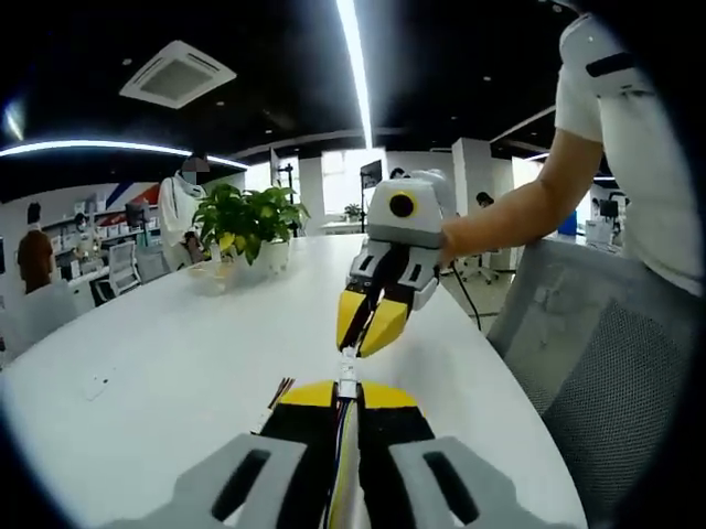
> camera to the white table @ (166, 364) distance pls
about 0.262 metres
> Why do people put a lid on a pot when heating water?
A lid keeps the heat in, so the water boils sooner.
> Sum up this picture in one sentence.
Two grippers with yellow fingertips meet at a small white connector on wires above a white table in an office.
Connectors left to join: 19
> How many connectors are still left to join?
There are 19 connectors left to join.
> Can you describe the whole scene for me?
A wide fisheye view shows a large white table in an office with a dark ceiling and bright strip lights. A person in a white shirt reaches in with a gripper device towards another gripper that is holding thin wires. A leafy green potted plant stands on the table, and other people and chairs are visible in the background.
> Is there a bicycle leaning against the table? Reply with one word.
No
